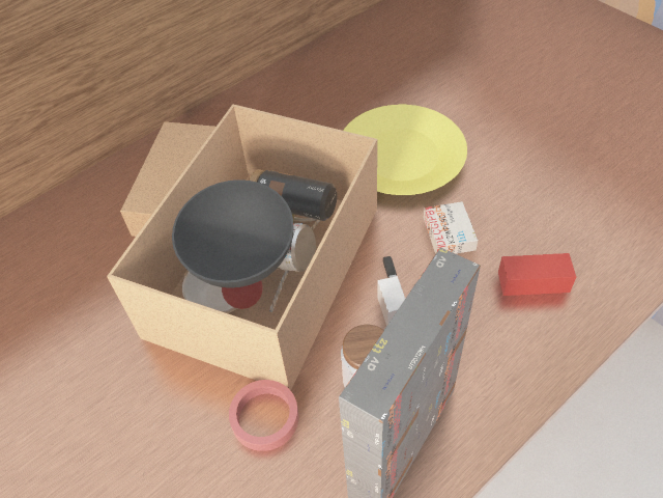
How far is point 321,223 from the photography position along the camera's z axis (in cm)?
118.2

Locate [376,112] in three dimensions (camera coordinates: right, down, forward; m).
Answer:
(0.089, -0.270, 1.329)

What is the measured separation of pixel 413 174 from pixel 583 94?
417mm

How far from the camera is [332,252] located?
99.6cm

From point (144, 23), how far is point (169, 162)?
9.90 inches

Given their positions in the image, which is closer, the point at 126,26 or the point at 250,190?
the point at 250,190

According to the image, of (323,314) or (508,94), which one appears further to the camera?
(508,94)

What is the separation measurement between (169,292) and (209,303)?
7.1cm

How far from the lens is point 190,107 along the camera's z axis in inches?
54.53

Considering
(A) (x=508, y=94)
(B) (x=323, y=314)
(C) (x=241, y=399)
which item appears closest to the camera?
(C) (x=241, y=399)

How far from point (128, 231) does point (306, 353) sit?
41.6 cm

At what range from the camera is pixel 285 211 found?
0.992m

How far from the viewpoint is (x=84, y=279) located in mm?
1136

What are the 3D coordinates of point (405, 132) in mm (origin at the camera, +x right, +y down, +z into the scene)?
(145, -228, 1312)

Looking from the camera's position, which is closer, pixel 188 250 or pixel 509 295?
pixel 188 250

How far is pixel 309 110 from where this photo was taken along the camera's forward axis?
137.1 centimetres

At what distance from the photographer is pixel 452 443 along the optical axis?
0.931 metres

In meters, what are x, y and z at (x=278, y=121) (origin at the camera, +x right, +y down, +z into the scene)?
(-0.089, -0.212, 1.118)

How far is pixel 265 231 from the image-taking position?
1030 mm

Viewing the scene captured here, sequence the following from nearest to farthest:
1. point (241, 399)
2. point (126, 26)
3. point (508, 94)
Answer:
point (241, 399), point (126, 26), point (508, 94)

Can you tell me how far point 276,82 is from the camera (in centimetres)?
143.2

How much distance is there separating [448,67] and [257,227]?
644 millimetres

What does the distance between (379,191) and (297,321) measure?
0.361 m
